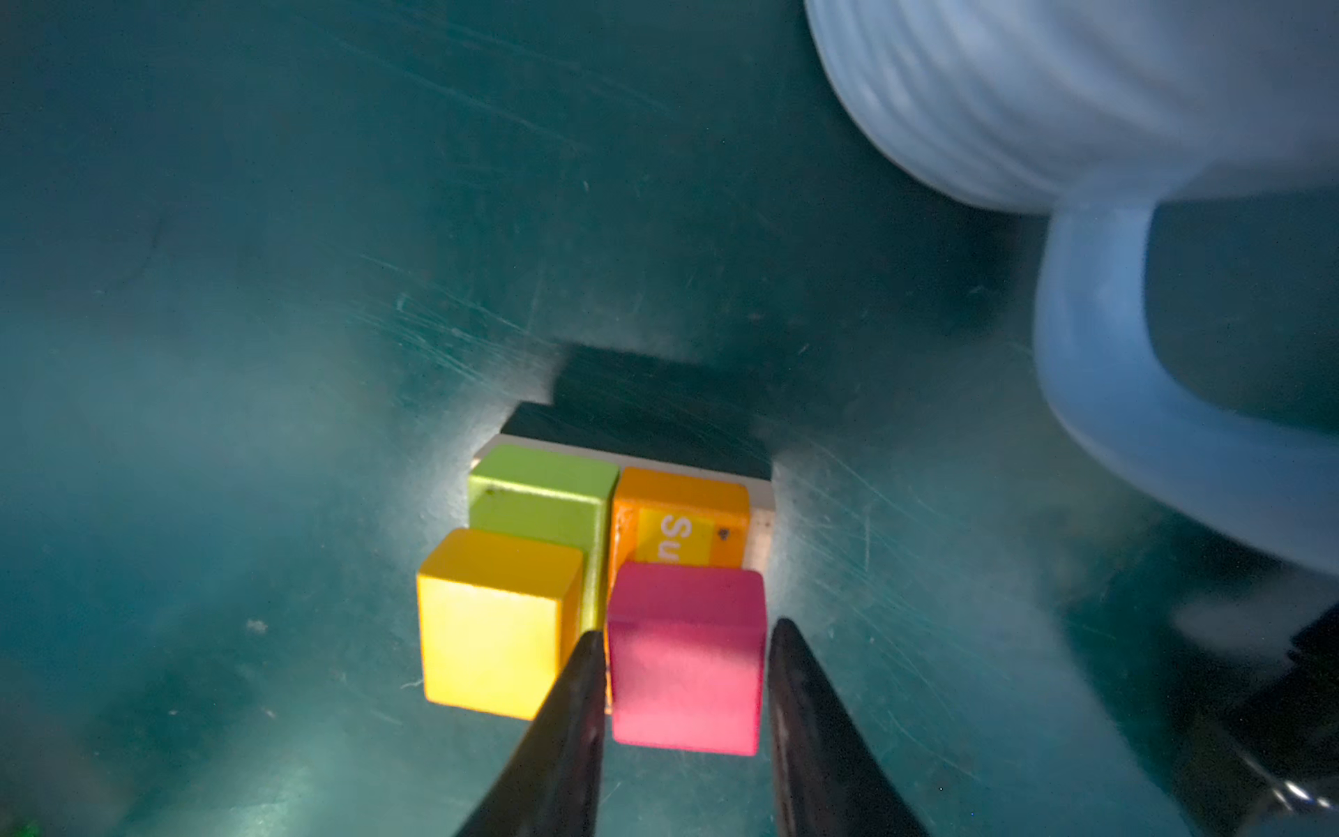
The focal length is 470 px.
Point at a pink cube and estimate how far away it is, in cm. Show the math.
Location: (685, 626)
Opposite edges: (609, 652), (763, 663)
Apparent size = sqrt((763 - 609)^2 + (663 - 652)^2) = 154 px
Physical size ≈ 2.9 cm
Distance = focal length * physical size / apparent size = 470 * 2.9 / 154 = 8.9 cm
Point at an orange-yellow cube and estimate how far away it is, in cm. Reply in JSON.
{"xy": [499, 585], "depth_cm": 8.9}
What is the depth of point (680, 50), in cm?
9.6
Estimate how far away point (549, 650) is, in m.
0.091
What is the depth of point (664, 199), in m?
0.105
